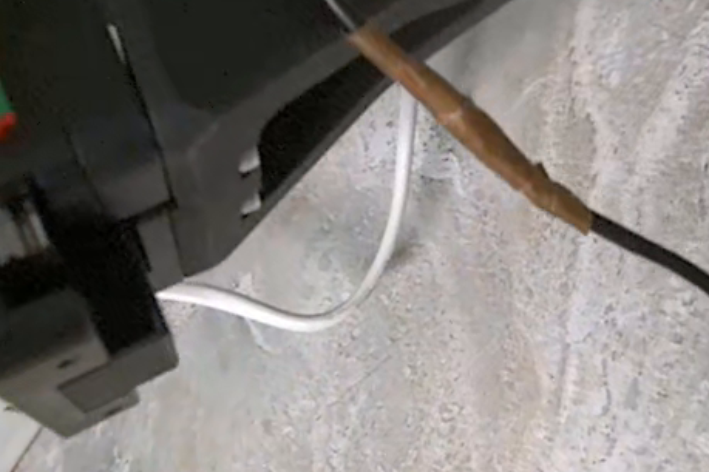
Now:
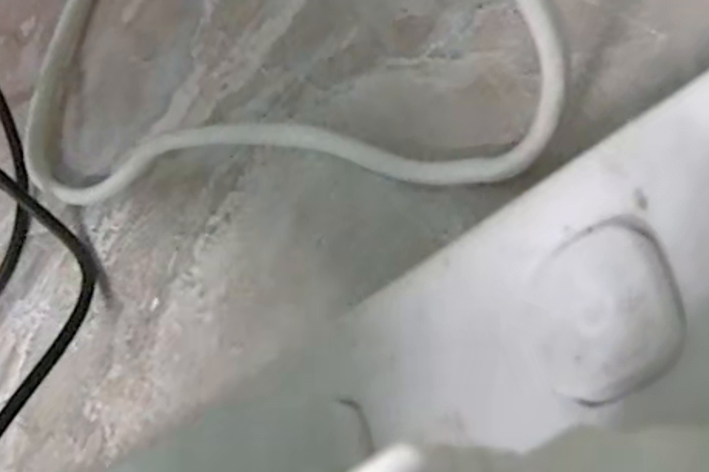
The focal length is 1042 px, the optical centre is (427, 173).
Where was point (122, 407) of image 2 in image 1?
out of view
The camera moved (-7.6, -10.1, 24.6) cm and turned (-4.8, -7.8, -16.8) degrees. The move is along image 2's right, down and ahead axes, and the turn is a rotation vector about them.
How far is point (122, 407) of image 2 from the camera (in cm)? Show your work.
In image 1: out of view, so can't triangulate
Estimated depth ≈ 22.0 cm
